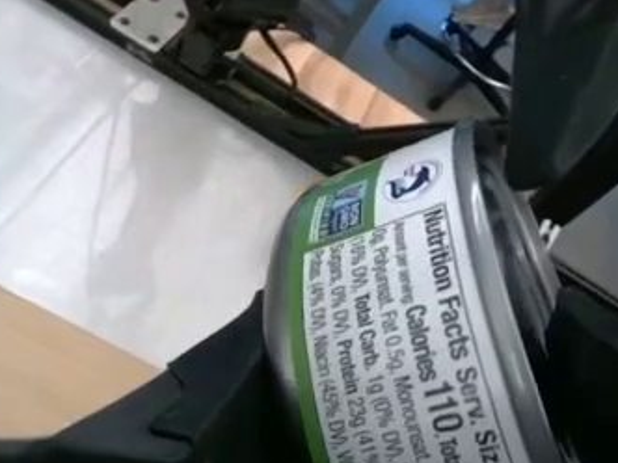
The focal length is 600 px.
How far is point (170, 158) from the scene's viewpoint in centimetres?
55.2

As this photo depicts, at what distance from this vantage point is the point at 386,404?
0.08m

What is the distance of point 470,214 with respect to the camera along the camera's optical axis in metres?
0.08

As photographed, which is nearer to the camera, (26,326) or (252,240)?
(26,326)

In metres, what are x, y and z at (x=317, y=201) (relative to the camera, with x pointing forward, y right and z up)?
(0.098, 0.002, 0.005)

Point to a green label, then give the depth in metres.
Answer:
(397, 363), 0.077 metres

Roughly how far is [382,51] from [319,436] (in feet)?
8.16

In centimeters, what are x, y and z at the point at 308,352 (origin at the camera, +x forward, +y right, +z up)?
(8.4, 0.0, -1.7)

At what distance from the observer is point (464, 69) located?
8.250 ft

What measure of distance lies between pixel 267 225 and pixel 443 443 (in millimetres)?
489

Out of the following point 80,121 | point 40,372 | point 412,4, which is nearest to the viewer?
point 40,372

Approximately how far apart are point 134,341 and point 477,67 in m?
2.37

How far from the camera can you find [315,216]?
95mm

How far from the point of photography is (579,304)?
0.10 metres

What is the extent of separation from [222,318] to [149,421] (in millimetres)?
429

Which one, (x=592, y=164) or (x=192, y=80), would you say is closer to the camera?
(x=592, y=164)

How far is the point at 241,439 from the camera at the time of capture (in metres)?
0.07

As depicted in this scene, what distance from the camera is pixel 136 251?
0.49 metres
